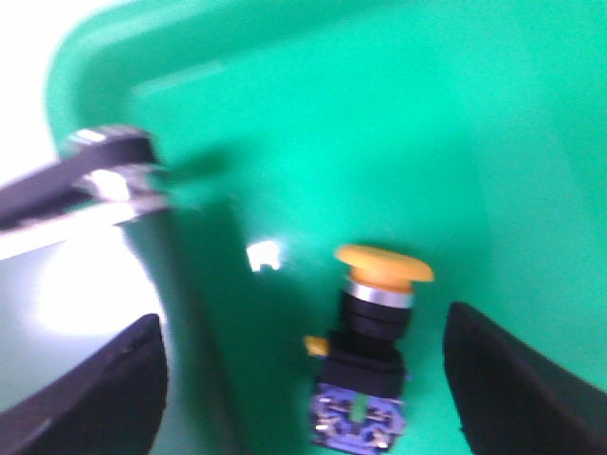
The surface at (279,34) is at a depth of 20 cm.
Measured from the camera, the surface at (266,92) is 20 cm away.
The depth of the surface at (418,121) is 21 cm.
